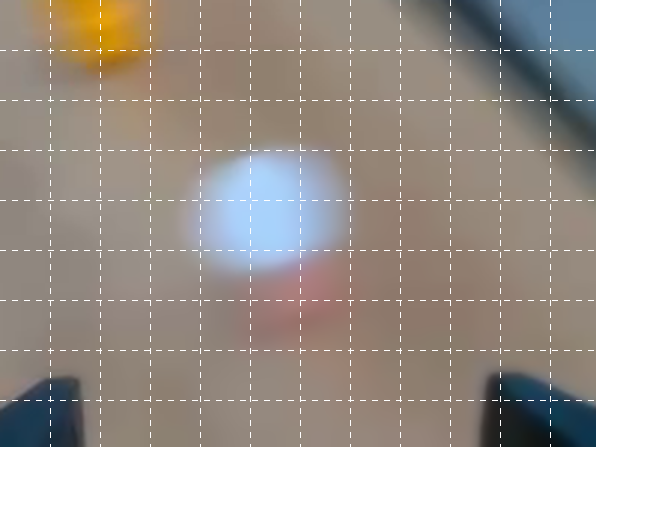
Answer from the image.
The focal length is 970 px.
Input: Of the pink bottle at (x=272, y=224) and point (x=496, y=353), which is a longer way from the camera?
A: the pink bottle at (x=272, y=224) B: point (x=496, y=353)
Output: B: point (x=496, y=353)
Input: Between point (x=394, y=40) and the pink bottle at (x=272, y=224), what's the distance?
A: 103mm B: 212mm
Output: A: 103mm
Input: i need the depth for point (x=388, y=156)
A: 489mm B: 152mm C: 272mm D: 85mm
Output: C: 272mm
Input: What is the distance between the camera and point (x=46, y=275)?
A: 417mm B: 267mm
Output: B: 267mm
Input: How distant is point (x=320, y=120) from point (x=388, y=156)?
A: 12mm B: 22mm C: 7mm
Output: B: 22mm
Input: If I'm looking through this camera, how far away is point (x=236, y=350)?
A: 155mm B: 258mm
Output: B: 258mm
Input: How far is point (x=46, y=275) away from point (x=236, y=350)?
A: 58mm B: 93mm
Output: A: 58mm
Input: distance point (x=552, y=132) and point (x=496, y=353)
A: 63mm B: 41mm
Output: A: 63mm
